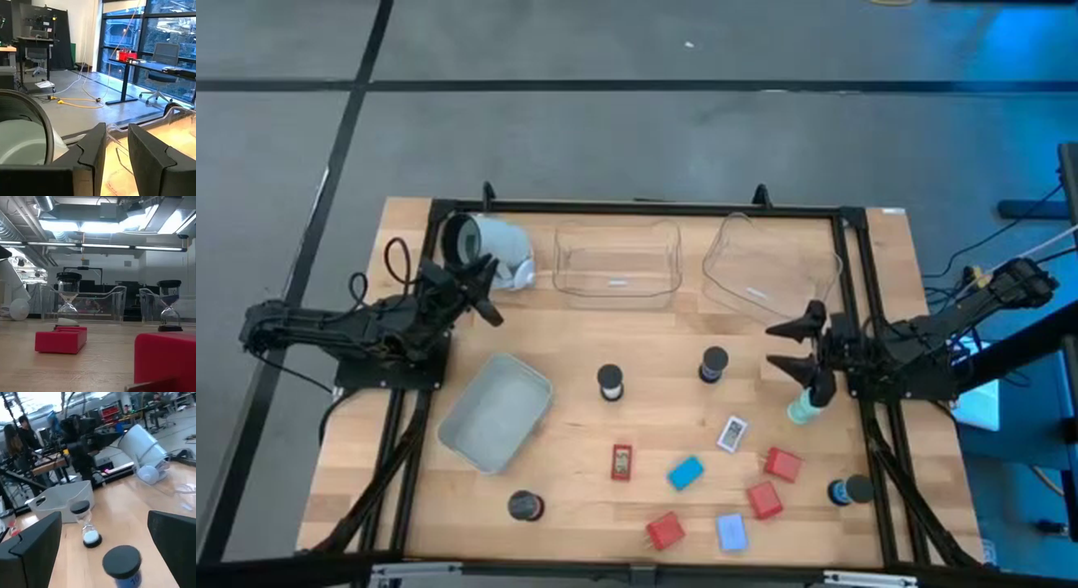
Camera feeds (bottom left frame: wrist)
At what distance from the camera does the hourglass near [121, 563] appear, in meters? 0.199 m
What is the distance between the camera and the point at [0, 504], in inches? 26.8 in
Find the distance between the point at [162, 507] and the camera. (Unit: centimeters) 46.3 cm
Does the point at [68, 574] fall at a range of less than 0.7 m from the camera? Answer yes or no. Yes
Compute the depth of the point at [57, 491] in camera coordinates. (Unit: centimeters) 66.9 cm
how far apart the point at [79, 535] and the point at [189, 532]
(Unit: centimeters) 41.3 cm
